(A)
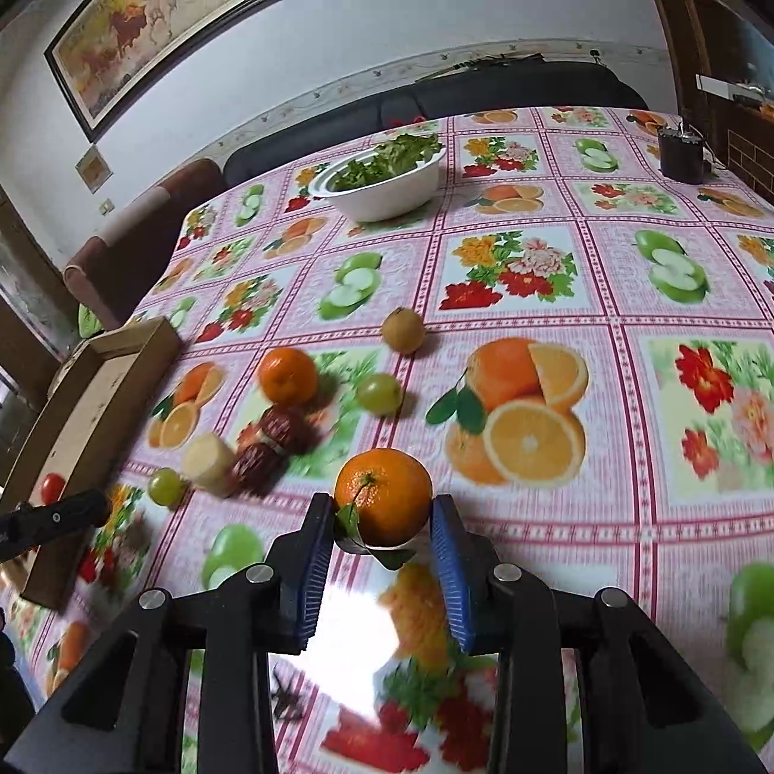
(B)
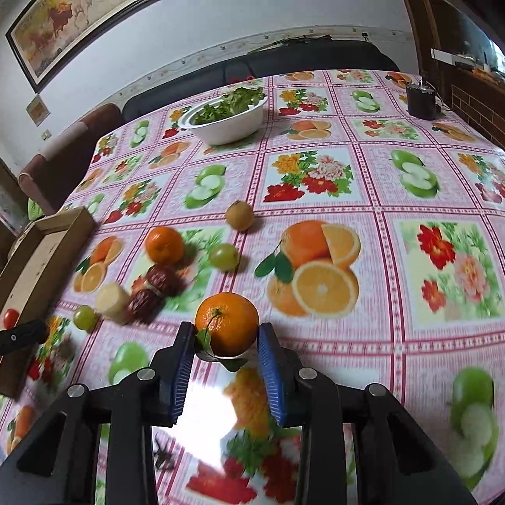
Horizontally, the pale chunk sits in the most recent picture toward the left.
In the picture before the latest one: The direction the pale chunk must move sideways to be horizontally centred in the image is right.
